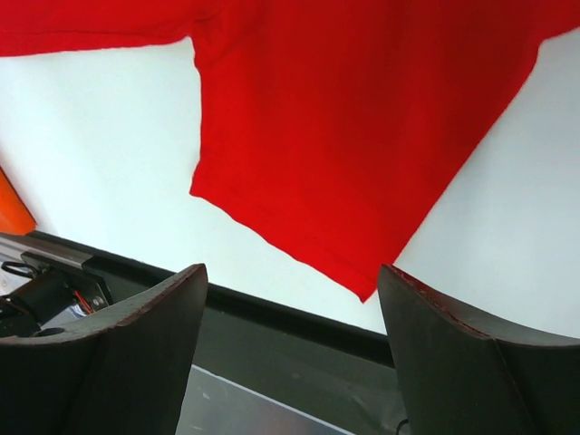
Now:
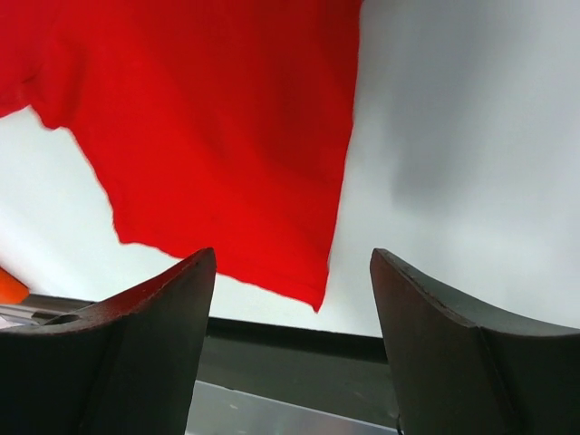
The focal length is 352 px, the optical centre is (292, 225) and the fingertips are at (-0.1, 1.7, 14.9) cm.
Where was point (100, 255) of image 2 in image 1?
[156, 200]
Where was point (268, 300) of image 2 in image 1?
[313, 282]
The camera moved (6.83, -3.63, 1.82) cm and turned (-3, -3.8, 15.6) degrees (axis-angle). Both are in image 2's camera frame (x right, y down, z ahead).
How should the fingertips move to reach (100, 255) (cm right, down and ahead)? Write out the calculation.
In image 1: (156, 200)
Lens distortion: small
With the camera's turn undone = (156, 200) rotated by (3, 3.8, -15.6) degrees = (178, 216)
Parallax in x = 178 - 100 = 78 px
Pixels from centre = 178 - 292 = -114 px
Depth = (focal length · move right - pixels from centre · move ahead) / parallax = (352 · 6.83 - (-114) · 1.82) / 78 = (2404.16 - (-207.48)) / 78 = 2611.64 / 78 = 33.5 cm
Right of the camera ≈ -18.5 cm
Down from the camera ≈ 2.8 cm
From the fingertips = (right, down, depth) - fingertips = (-18.5, 2.8, 33.5) - (-0.1, 1.7, 14.9) = (-18.4, 1.1, 18.6) cm
Is that point where the fingertips would close? no
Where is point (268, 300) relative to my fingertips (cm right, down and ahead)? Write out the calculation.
In image 1: (313, 282)
Lens distortion: small
With the camera's turn undone = (313, 282) rotated by (3, 3.8, -15.6) degrees = (348, 253)
Parallax in x = 348 - 268 = 80 px
Pixels from centre = 348 - 292 = 56 px
Depth = (focal length · move right - pixels from centre · move ahead) / parallax = (352 · 6.83 - 56 · 1.82) / 80 = (2404.16 - 101.92) / 80 = 2302.24 / 80 = 28.8 cm
Right of the camera = (x - centre x) · depth / focal length = (268 - 292) · 28.8 / 352 = -2.0 cm
Down from the camera = (y - centre y) · depth / focal length = (300 - 225) · 28.8 / 352 = 6.1 cm
From the fingertips = (right, down, depth) - fingertips = (-2.0, 6.1, 28.8) - (-0.1, 1.7, 14.9) = (-1.9, 4.4, 13.9) cm
Is that point where the fingertips would close? no
